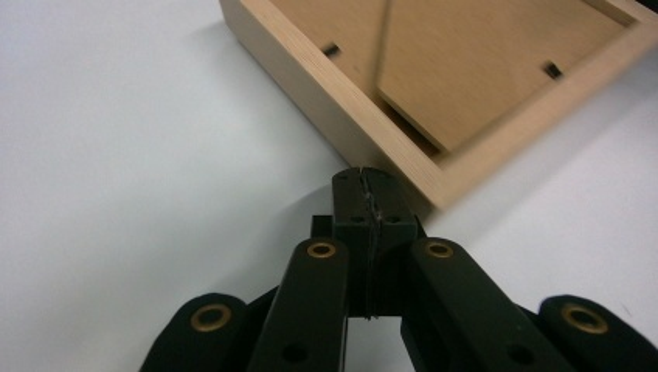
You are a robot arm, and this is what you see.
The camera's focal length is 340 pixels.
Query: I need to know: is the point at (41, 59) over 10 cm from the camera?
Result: yes
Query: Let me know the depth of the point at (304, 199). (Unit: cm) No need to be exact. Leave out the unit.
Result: 12
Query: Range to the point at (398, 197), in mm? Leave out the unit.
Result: 78
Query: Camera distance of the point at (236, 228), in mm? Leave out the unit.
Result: 113
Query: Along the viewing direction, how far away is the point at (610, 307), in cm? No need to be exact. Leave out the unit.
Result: 10
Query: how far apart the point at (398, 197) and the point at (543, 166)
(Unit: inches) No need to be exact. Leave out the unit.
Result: 3
